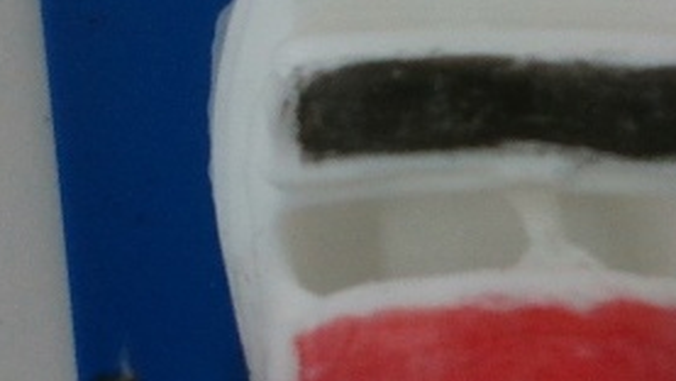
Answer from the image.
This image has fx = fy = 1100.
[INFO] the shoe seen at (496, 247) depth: 105 millimetres
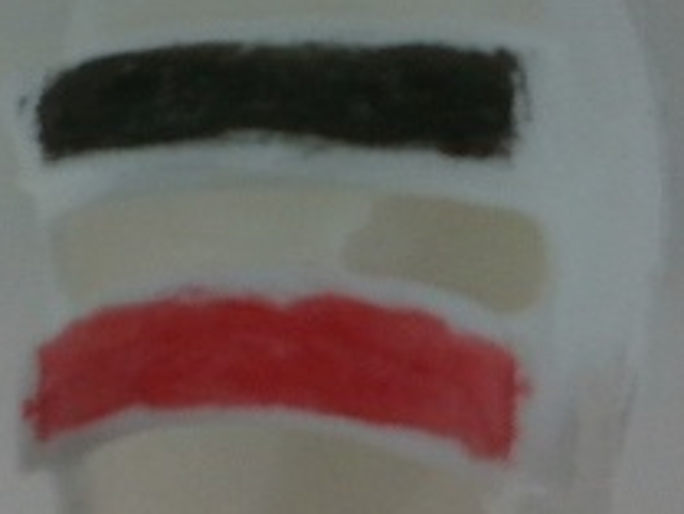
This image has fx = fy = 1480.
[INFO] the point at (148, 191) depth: 135 millimetres
